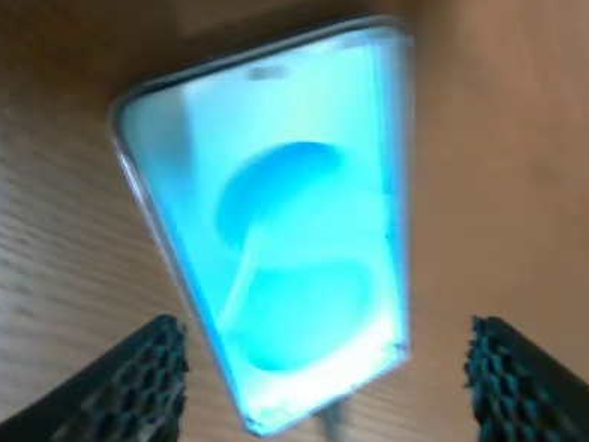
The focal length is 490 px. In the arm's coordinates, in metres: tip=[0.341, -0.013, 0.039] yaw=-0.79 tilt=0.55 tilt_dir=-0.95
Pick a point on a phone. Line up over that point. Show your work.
Phone: pixel (263, 135)
Where the gripper would land: (235, 229)
Gap right in the picture ≈ 0.009 m
Gap up in the picture ≈ 0.026 m
Picture right, in the arm's axes = (cos(yaw), sin(yaw)) = (cos(-0.79), sin(-0.79)) = (0.704, -0.710)
Picture up, in the arm's axes = (-sin(yaw), cos(yaw)) = (0.710, 0.704)
Move = gap right * picture right + gap up * picture up = 0.009 * (0.704, -0.710) + 0.026 * (0.710, 0.704) = (0.025, 0.012) m
New position = tip + move = (0.341, -0.013) + (0.025, 0.012) = (0.366, -0.001) m
Distance to move = sqrt(0.025^2 + 0.012^2) = 0.028 m
Lined up before moving (within 0.02 m)? 0.028 >= 0.02, so no
